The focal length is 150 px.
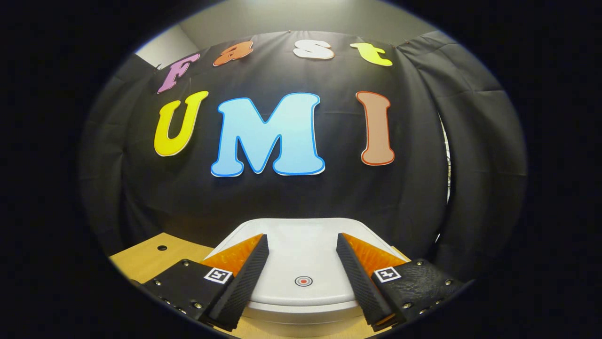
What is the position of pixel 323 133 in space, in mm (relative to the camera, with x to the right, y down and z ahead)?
(60, -134, 417)

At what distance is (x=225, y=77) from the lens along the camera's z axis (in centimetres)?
42.1

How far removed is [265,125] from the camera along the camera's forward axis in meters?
0.40

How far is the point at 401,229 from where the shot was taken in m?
0.50

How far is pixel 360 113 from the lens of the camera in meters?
0.43

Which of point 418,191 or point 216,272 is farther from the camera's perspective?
point 418,191

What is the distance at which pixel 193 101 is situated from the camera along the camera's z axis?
41.0 cm

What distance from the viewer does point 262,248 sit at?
0.12m

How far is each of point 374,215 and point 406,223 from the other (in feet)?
0.59

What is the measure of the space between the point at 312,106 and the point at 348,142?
6.57 inches

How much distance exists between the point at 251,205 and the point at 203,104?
18.19 inches

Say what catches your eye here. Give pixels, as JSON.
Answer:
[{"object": "white desktop bin", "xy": [301, 263]}]

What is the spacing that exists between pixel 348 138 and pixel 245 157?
0.31 metres

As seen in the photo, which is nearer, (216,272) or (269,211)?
(216,272)

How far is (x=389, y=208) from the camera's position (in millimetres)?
497

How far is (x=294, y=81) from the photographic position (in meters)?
0.42

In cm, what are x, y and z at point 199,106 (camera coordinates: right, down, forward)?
(-39.6, -29.5, 41.2)
